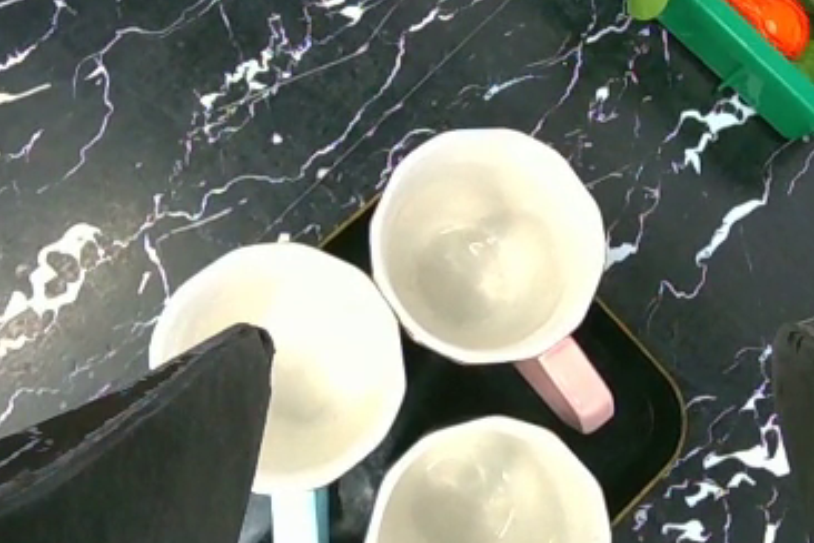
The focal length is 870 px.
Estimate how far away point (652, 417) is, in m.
0.415
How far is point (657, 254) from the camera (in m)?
0.437
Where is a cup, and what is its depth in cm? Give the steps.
Pixel: (488, 230)
Edge pixels: (464, 364), (571, 167)
Apparent size = √((571 - 464)² + (364 - 167)²) = 224 px
True size ≈ 8.0 cm
Depth = focal length × true size / apparent size = 870 × 8.0 / 224 = 31.1 cm
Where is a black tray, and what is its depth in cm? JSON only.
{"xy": [630, 452], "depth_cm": 41.3}
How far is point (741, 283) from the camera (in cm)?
44.2
